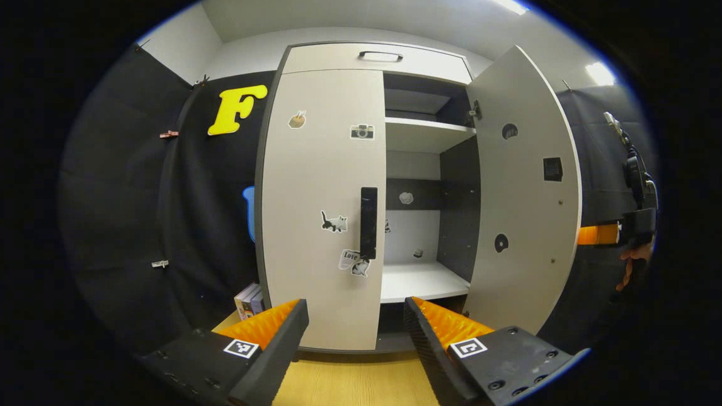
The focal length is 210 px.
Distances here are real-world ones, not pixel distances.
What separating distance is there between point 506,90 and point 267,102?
0.51 meters

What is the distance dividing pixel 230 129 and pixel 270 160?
1.989ft

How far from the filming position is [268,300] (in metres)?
0.39

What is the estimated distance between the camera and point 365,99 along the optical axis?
38.9cm

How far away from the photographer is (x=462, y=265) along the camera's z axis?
0.52m

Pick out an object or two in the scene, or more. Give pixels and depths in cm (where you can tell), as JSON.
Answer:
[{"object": "black bar handle", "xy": [368, 222], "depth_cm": 35.6}, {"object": "shelves", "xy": [423, 283], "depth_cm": 50.4}, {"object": "light grey shoe cabinet", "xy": [331, 60], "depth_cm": 38.4}, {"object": "floor", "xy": [356, 386]}]

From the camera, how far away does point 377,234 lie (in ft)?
1.26

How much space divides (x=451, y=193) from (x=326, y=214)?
0.43m

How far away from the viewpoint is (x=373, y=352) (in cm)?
42.2

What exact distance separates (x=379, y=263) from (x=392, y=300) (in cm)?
13.3

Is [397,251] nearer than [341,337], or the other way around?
[341,337]

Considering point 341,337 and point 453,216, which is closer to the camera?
point 341,337

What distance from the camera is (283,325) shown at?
3.78 inches

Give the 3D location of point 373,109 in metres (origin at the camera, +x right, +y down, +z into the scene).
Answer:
(0.026, -0.223, 0.389)

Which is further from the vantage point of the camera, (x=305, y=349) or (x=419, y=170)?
(x=419, y=170)

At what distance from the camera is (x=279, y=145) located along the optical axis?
380 millimetres

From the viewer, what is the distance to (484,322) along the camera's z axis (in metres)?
0.32

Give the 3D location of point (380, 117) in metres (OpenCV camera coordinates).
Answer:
(0.041, -0.202, 0.390)
